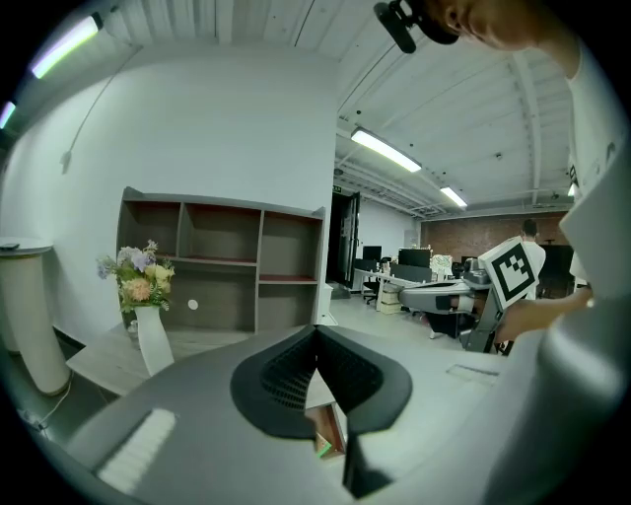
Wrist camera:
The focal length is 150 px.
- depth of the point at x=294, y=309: 708 mm
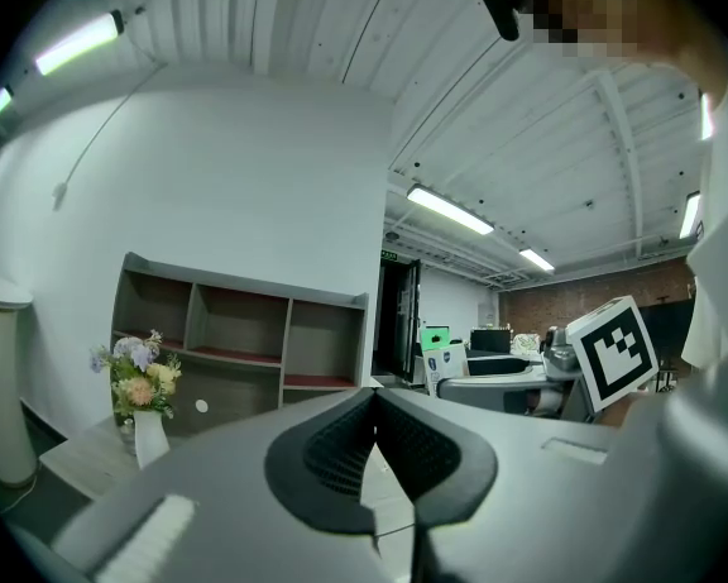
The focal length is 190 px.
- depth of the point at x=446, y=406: 77 mm
